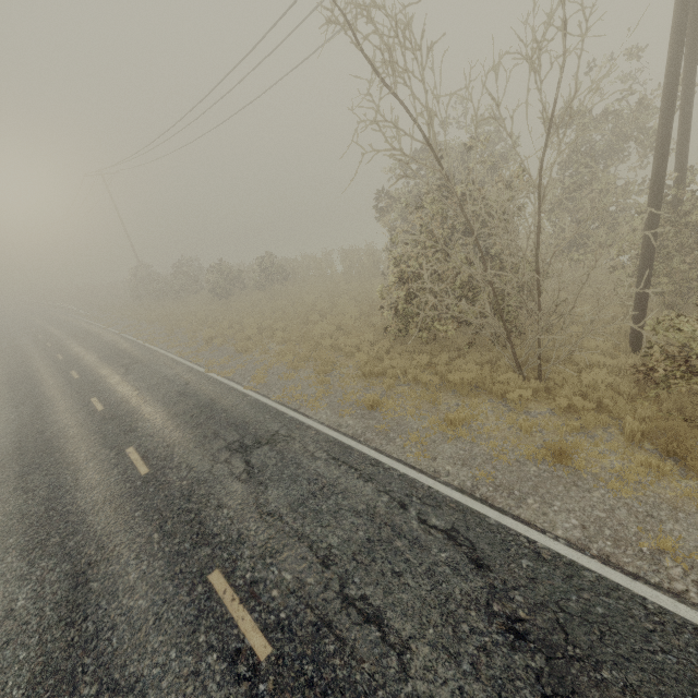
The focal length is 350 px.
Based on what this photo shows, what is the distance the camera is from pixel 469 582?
4820 mm

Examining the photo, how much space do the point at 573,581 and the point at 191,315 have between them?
24418 mm

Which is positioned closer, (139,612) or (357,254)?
(139,612)

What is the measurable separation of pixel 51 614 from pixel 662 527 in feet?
32.0

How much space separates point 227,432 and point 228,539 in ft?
12.1

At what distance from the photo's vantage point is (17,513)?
8531 millimetres

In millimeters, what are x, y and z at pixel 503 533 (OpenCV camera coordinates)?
(2384, 2855, 5391)

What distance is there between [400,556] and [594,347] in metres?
7.65

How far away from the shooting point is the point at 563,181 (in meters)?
11.9

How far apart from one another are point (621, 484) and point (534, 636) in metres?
3.08

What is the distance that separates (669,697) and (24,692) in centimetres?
794

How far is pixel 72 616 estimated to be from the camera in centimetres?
569

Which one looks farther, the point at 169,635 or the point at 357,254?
the point at 357,254

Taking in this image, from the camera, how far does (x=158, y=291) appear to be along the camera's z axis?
107ft

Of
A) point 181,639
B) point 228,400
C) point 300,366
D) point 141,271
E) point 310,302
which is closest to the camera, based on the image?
point 181,639

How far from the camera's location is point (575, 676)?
3.74 m

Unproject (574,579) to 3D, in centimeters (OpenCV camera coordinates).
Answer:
(298, 305, 461)

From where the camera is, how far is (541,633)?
13.6ft

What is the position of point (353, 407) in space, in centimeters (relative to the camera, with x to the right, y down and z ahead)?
(14, 163, 977)

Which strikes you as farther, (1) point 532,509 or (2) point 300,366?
(2) point 300,366

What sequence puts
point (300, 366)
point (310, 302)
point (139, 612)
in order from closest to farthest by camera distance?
point (139, 612), point (300, 366), point (310, 302)
